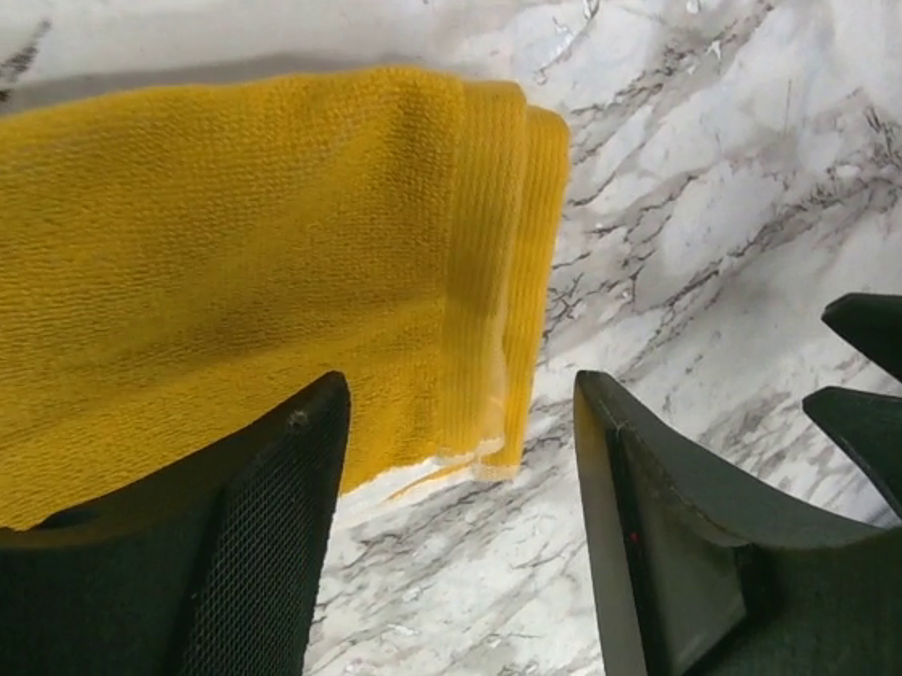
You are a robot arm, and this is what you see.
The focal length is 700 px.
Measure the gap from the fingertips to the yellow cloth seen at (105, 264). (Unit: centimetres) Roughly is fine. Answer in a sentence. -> From the end effector fingertips to the yellow cloth it is 7 centimetres.
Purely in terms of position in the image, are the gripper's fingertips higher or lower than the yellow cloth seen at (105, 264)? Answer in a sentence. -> The gripper's fingertips are lower in the image.
